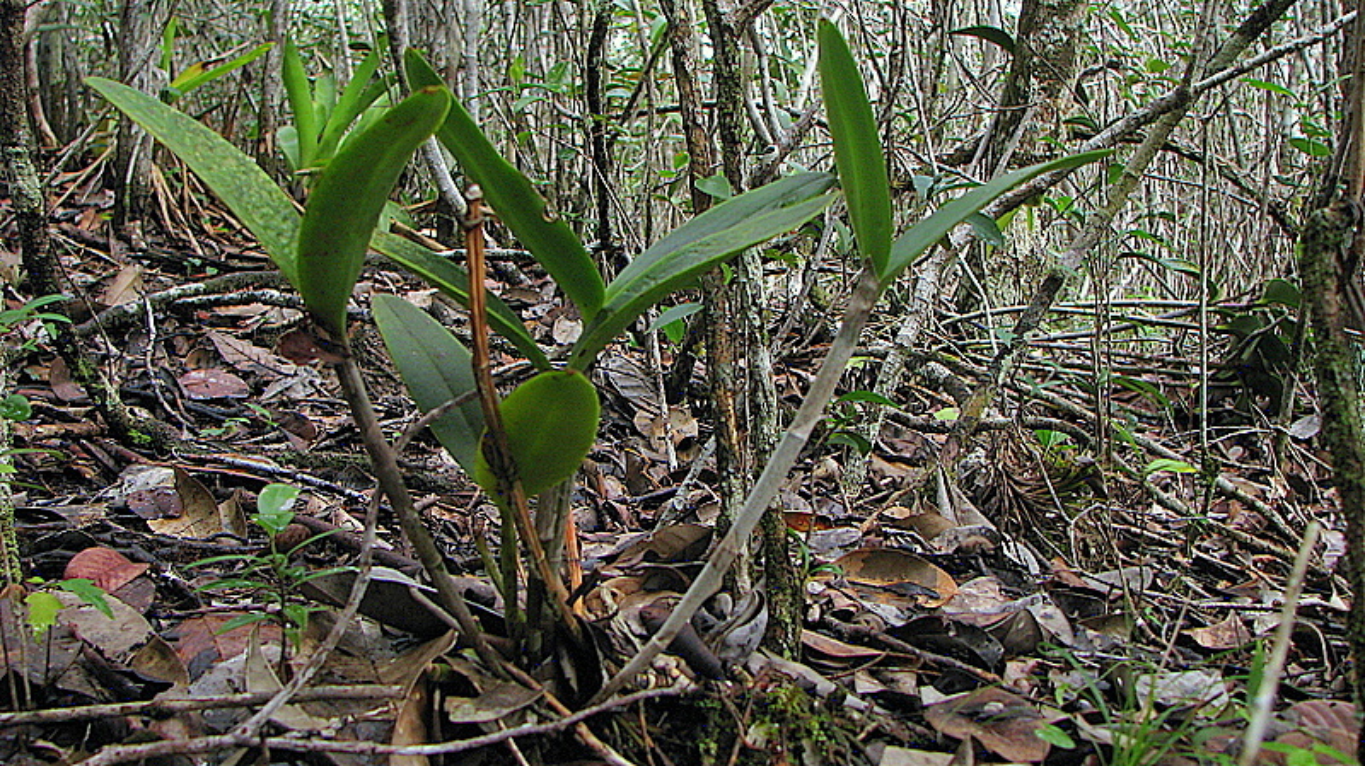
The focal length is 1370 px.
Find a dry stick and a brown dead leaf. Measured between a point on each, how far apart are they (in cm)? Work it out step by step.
Dry stick: at (495, 422), depth ~ 84.8 cm
Brown dead leaf: at (900, 574), depth ~ 127.7 cm
Difference across the image ~ 35.4 cm
Depth difference = 127.7 - 84.8 = 42.9 cm
Total distance = sqrt(difference across the image**2 + depth difference**2) = sqrt(35.4**2 + 42.9**2) = 55.6 cm
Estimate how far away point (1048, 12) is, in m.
1.683
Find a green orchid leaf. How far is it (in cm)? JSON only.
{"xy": [517, 202], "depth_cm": 85.8}
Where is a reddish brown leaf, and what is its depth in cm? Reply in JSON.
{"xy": [104, 568], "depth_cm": 113.7}
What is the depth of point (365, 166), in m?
0.750
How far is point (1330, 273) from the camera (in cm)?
86.2
